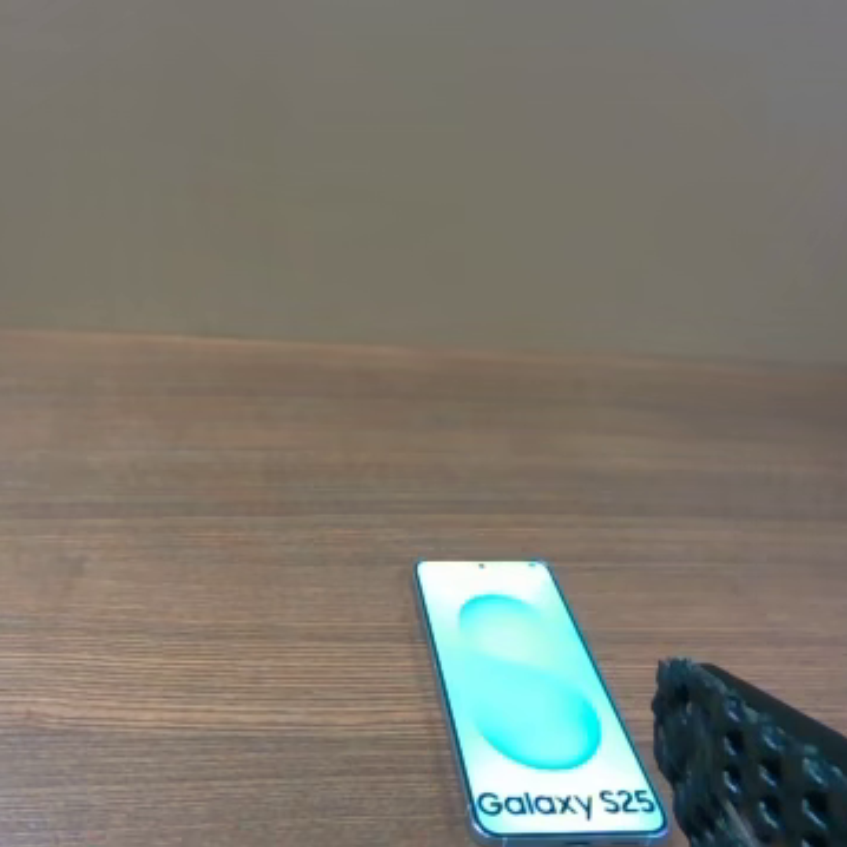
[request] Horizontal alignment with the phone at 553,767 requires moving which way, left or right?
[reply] Looks like right.
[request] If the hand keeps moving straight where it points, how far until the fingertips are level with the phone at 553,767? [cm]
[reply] About 13.0 cm along the axis.
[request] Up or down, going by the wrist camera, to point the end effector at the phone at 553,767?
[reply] The answer is down.
